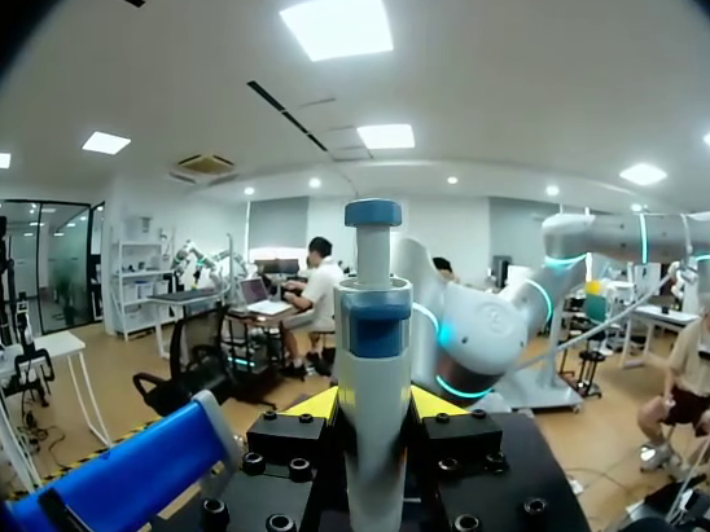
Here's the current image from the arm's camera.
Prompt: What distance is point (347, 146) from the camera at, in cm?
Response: Around 339.1 centimetres.

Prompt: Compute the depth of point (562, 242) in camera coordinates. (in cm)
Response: Around 44.6 centimetres.

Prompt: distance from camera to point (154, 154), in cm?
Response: Around 275.8 centimetres.

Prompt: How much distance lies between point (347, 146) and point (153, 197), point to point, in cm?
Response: Around 341.9 centimetres.

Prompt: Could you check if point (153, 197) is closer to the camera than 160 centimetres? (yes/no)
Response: No.

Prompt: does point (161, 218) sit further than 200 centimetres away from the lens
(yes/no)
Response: Yes.

